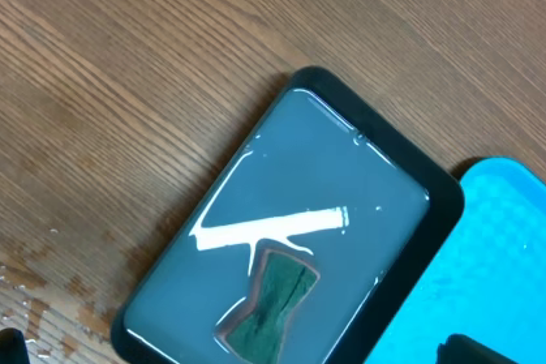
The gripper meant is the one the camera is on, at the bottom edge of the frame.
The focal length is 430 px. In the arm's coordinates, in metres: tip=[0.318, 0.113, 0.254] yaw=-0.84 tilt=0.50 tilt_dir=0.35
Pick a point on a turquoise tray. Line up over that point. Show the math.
Turquoise tray: pixel (528, 286)
Where the gripper would land: (170, 245)
Offset right in the picture ≈ 0.349 m
Offset up in the picture ≈ -0.043 m
Picture right, in the arm's axes = (cos(yaw), sin(yaw)) = (cos(-0.84), sin(-0.84)) = (0.667, -0.745)
Picture up, in the arm's axes = (-sin(yaw), cos(yaw)) = (0.745, 0.667)
Move = offset right × picture right + offset up × picture up = 0.349 × (0.667, -0.745) + (-0.043) × (0.745, 0.667) = (0.201, -0.289) m
New position = tip + move = (0.318, 0.113) + (0.201, -0.289) = (0.519, -0.176) m
Length of the move = √(0.201² + (-0.289)²) = 0.352 m
Lined up before the move (within 0.02 m)? 0.352 ≥ 0.02, so no
